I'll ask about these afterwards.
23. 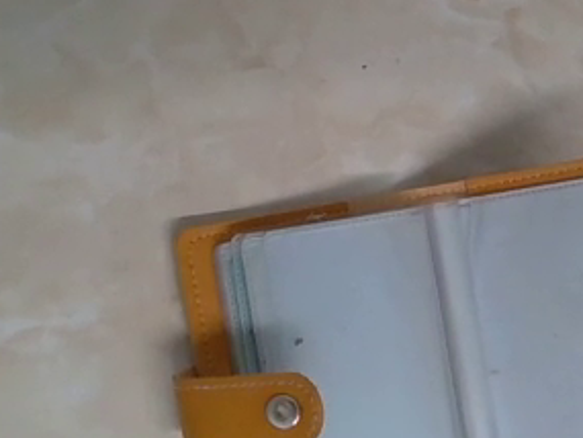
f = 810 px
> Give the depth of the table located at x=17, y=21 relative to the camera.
It's about 23.9 cm away.
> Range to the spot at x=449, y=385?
I'd estimate 26.4 cm.
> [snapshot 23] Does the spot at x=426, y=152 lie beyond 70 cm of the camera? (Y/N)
N
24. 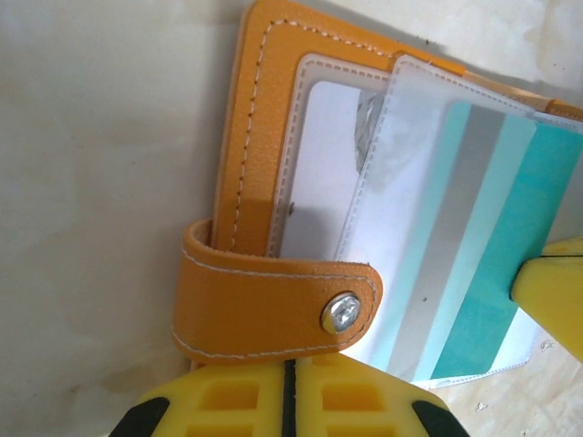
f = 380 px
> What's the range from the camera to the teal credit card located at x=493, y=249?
It's roughly 11.3 cm from the lens.
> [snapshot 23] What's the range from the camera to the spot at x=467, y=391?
Depth: 26.5 cm.
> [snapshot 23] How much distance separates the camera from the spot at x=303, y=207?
Estimated at 26.1 cm.
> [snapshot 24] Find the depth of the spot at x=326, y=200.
8.0 cm, roughly.
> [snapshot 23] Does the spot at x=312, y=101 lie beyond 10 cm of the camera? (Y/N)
Y
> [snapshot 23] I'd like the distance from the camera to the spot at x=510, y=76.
That's 29.1 cm.
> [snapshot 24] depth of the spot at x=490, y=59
10.4 cm from the camera.
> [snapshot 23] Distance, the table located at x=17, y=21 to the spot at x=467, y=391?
Straight line: 18.2 cm.
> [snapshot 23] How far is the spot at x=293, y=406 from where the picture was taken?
22.3 cm.
